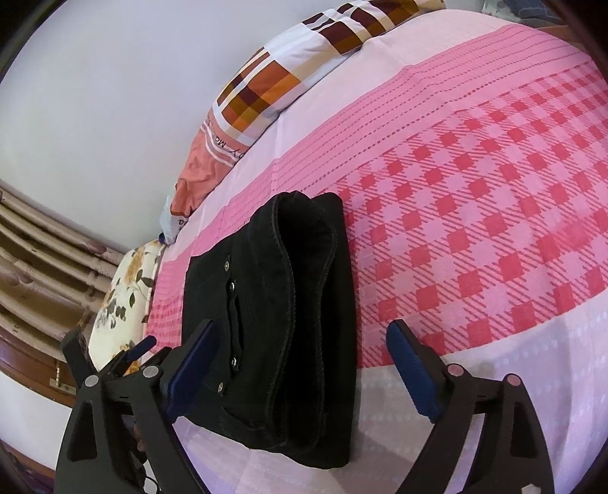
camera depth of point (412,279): 126 millimeters.
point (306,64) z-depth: 338 millimeters.
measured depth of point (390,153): 173 millimeters.
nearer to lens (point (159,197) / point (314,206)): Point (314,206).
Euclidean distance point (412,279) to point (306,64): 443 millimeters.
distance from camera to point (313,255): 149 millimeters.
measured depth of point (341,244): 169 millimeters.
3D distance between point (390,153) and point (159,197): 924 millimeters.
